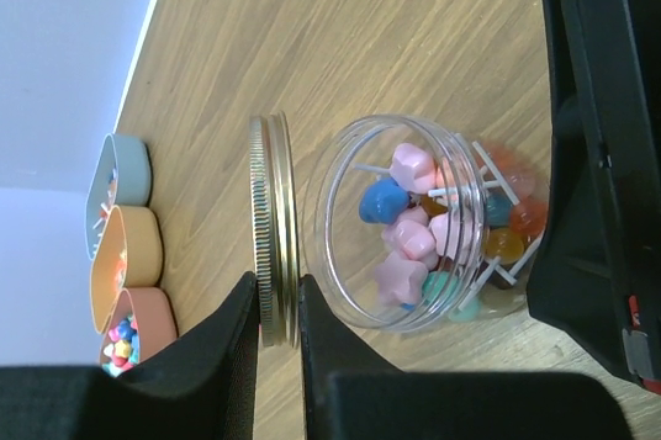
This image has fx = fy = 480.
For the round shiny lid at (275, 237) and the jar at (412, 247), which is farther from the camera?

jar

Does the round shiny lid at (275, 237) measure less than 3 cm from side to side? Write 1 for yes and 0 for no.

1

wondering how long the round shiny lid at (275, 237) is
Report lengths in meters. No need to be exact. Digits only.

0.07

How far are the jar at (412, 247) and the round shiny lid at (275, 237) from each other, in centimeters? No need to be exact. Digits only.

8

